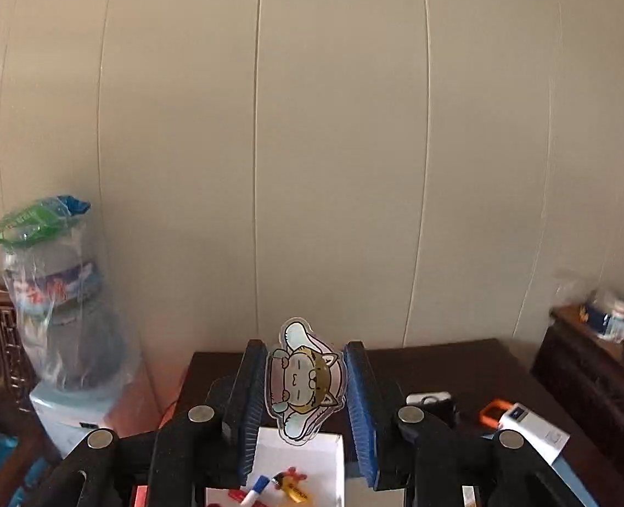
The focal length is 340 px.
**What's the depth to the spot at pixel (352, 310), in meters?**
0.827 meters

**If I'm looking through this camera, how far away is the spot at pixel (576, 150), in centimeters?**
73.9 centimeters

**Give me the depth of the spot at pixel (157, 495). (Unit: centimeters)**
4.7 centimeters

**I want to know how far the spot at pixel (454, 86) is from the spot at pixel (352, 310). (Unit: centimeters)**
60.6 centimeters

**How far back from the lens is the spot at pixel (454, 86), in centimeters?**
68.2 centimeters

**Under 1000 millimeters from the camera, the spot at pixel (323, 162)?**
yes

